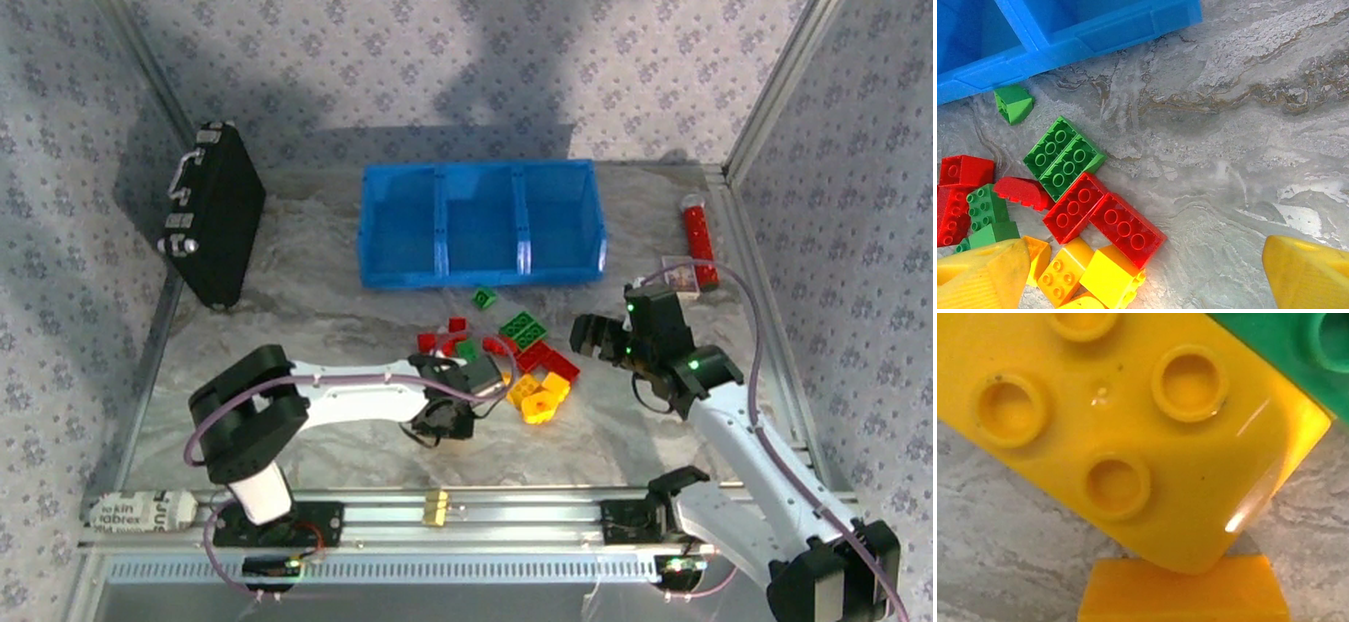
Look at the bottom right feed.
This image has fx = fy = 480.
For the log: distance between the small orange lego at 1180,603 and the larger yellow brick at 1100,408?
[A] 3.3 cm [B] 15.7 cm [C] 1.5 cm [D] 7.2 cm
A

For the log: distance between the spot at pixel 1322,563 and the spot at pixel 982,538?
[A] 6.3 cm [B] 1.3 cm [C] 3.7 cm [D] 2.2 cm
A

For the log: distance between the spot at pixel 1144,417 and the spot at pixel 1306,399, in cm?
2.2 cm

